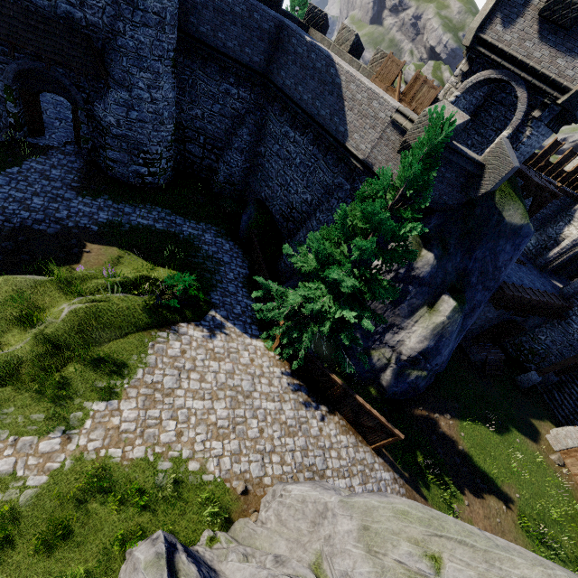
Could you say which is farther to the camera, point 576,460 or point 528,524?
point 576,460

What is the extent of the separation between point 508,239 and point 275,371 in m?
13.6

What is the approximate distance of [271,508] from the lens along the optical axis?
7.72 metres

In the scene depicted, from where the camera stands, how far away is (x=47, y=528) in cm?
624

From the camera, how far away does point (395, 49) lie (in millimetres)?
76438

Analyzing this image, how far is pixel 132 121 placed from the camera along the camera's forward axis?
626 inches

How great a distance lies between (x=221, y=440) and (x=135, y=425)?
258 centimetres

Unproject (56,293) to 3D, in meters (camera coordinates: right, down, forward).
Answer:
(-7.58, 0.16, 9.41)

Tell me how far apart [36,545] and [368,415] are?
1045cm

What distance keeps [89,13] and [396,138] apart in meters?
15.0

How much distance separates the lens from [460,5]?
71688 millimetres

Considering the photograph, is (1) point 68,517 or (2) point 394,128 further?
(2) point 394,128

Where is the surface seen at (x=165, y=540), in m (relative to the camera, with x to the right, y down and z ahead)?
(-2.37, 4.84, 5.56)

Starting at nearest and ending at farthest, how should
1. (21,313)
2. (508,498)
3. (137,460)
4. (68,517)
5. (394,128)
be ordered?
1. (68,517)
2. (137,460)
3. (21,313)
4. (394,128)
5. (508,498)

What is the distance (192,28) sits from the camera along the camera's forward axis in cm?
1542

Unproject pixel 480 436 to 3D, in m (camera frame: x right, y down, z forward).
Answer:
(11.47, 8.82, 17.27)

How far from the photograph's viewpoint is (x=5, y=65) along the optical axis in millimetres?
14031

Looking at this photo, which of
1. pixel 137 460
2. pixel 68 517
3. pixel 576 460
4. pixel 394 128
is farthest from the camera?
pixel 576 460

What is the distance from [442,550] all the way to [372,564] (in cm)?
132

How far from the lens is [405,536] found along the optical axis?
5656 mm

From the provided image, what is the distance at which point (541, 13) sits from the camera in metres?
11.4

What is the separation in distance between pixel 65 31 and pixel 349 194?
15314 mm

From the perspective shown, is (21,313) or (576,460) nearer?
(21,313)
